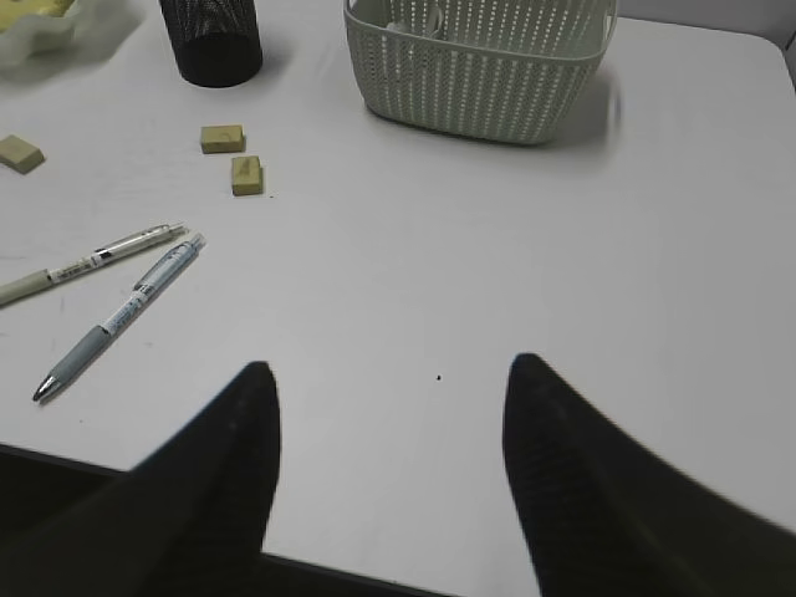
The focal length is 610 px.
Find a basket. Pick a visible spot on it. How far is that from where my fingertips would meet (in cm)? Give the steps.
Where the fingertips would meet: pixel (394, 403), depth ≈ 12.1 cm
Basket: pixel (485, 69), depth ≈ 44.8 cm
Forward = object depth − fingertip depth = 44.8 − 12.1 = 32.7 cm
Right of the fingertips ≈ 6.3 cm
Down from the fingertips ≈ -17.6 cm
Total distance = √(forward² + right² + down²) = √(32.7² + 6.3² + (-17.6)²) = 37.7 cm
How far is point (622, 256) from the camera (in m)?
0.438
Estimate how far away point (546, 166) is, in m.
0.496
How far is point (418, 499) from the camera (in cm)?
32.9
